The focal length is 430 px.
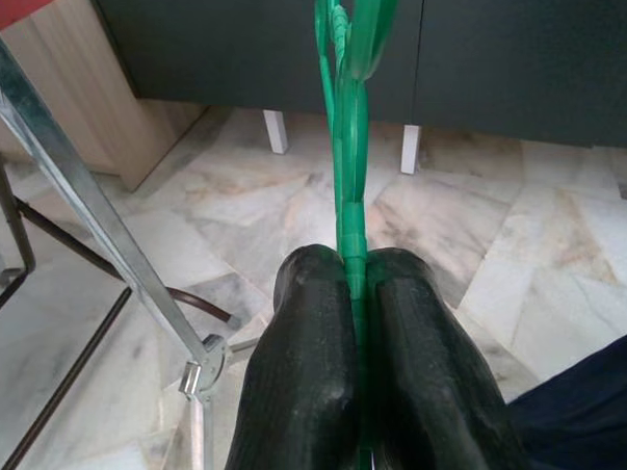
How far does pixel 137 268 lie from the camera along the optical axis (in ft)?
1.227

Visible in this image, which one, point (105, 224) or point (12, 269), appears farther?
point (12, 269)

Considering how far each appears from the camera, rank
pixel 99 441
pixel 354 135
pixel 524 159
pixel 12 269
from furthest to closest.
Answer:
pixel 524 159 > pixel 12 269 > pixel 99 441 > pixel 354 135

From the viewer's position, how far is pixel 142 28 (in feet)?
3.140

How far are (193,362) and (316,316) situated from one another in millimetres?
462

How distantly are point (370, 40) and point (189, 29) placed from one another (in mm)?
977

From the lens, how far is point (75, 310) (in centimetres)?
93.9

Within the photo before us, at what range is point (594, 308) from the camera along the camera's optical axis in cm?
83.4

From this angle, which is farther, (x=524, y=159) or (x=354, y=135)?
(x=524, y=159)

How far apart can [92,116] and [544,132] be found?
103.2 cm

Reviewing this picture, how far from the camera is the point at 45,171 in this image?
290 millimetres

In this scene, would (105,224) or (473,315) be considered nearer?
(105,224)

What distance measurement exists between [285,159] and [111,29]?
0.527m

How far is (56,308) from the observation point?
0.946 meters

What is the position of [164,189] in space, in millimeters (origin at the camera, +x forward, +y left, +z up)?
(1189, 418, 127)

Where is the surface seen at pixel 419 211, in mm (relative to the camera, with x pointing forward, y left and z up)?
(1040, -266, 58)

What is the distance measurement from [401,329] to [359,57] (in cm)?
5.2

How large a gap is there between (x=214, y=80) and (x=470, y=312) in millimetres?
784

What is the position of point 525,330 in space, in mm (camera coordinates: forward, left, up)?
(818, -421, -189)

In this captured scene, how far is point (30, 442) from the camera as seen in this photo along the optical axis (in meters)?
0.652

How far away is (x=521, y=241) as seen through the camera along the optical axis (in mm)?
954

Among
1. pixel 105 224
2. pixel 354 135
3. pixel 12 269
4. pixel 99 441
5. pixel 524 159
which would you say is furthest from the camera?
pixel 524 159

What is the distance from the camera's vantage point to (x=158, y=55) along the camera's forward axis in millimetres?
1001
